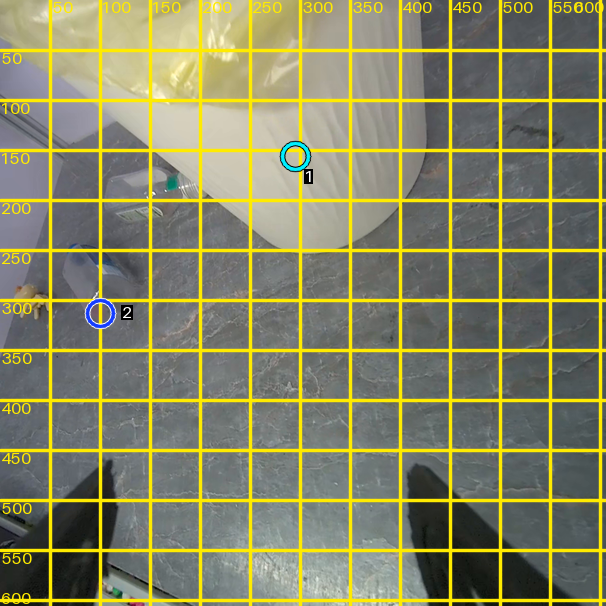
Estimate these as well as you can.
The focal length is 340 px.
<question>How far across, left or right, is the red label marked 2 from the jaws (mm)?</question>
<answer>223 millimeters left</answer>
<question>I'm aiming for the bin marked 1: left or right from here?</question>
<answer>Right</answer>
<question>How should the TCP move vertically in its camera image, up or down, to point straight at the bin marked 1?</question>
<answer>Up</answer>
